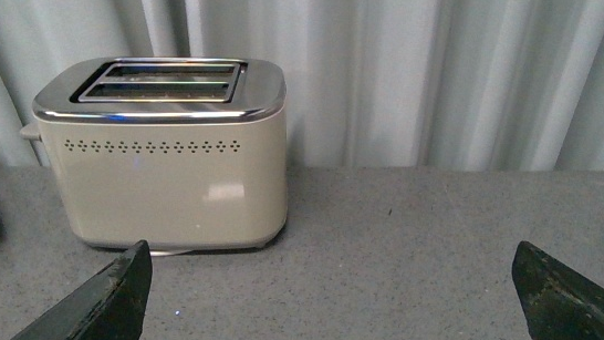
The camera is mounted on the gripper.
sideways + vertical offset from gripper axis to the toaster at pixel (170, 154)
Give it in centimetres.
left: 12.0 centimetres / down: 14.1 centimetres
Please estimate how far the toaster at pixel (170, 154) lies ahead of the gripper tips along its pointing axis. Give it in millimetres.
roughly 287 millimetres
